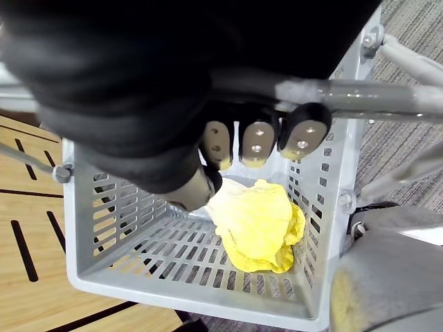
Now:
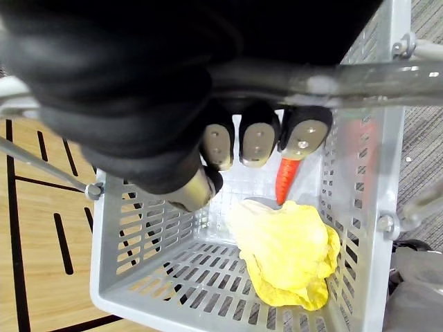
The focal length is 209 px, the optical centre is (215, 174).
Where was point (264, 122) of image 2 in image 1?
on the gripper
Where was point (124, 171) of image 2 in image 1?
on the gripper
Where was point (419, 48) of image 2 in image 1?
moved
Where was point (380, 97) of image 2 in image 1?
moved
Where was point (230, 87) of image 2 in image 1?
on the gripper
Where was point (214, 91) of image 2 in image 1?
on the gripper
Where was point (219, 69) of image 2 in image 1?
on the gripper
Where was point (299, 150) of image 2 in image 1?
on the gripper
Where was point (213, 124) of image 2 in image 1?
on the gripper
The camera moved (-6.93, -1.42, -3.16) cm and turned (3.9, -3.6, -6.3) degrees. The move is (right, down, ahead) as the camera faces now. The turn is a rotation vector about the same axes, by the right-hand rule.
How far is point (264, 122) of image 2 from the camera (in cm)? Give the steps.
Match in image 1: it moves with the camera, so can't triangulate
Depth ≈ 7.7 cm
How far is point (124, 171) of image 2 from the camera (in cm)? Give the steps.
Match in image 1: it moves with the camera, so can't triangulate
Depth ≈ 6.4 cm
